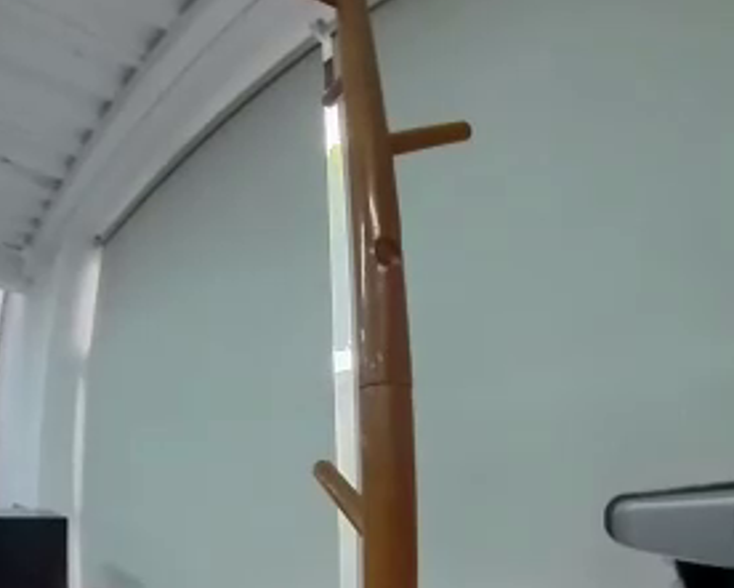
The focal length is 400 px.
Taking depth into account, what's the distance between the spot at pixel [33, 137] and the spot at pixel [519, 107]? Tell me briefly.

My estimate is 227.0 cm.

Taking depth into account, what's the distance between the spot at pixel [636, 456] and the spot at pixel [208, 498]? Tell me briefly.

My estimate is 102.3 cm.

Taking depth into account, what's the distance between the spot at pixel [267, 105] and the spot at pixel [176, 299]? Tell me briefly.

My estimate is 77.7 cm.

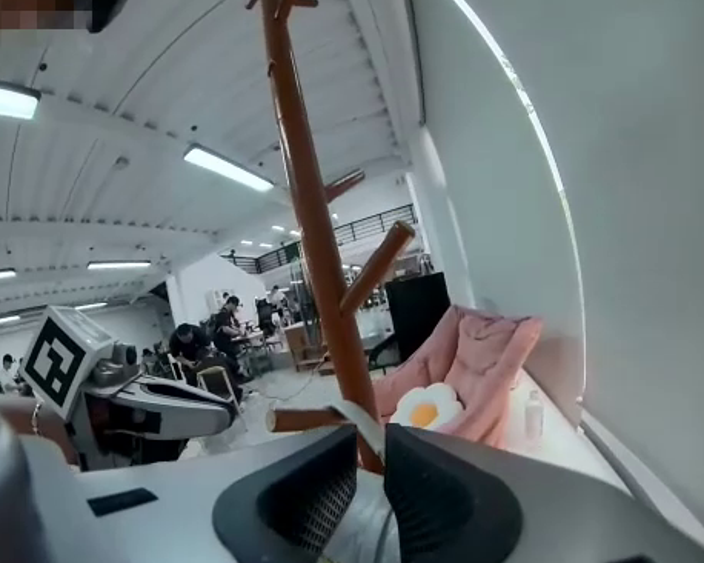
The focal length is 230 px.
Taking depth into account, what's the distance between the spot at pixel [360, 236] and the spot at pixel [458, 122]? Tell me briefly.

My estimate is 390.9 cm.

Taking depth into account, what's the distance between the spot at pixel [408, 128] and the spot at pixel [206, 236]? Tell me briefly.

My estimate is 390.3 cm.

Taking depth into account, what's the distance between the spot at pixel [217, 297] and the spot at pixel [235, 191]? Tell me briefly.

My estimate is 235.5 cm.

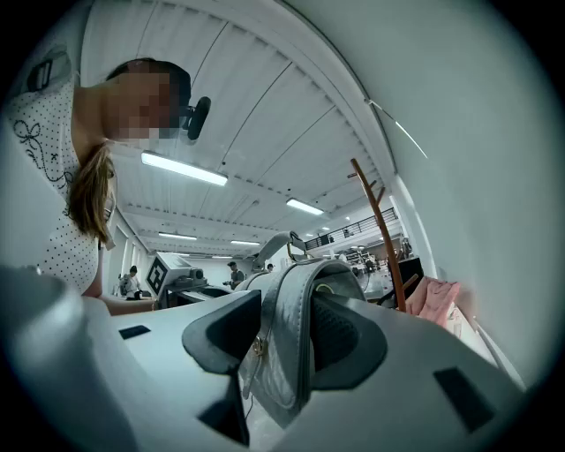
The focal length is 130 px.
Taking depth into account, what's the distance between the spot at pixel [173, 159] and the spot at pixel [234, 195]? Tell me briefly.

My estimate is 150.8 cm.

Taking depth into account, what's the distance between the spot at pixel [304, 311] and the spot at pixel [332, 210]? Tell me briefly.

My estimate is 427.9 cm.

Taking depth into account, what's the distance between the spot at pixel [212, 294] and the spot at pixel [274, 183]? Tell me briefly.

My estimate is 249.3 cm.

